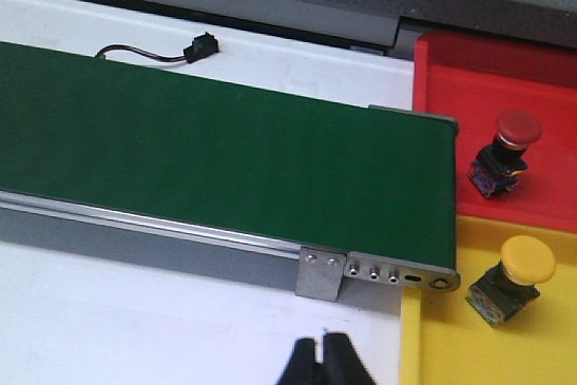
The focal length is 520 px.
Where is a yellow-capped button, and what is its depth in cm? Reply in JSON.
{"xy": [527, 260], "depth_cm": 36.0}
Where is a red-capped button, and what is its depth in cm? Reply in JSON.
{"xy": [518, 126], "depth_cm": 43.4}
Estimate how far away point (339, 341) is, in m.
0.110
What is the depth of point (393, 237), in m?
0.370
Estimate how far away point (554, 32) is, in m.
0.534
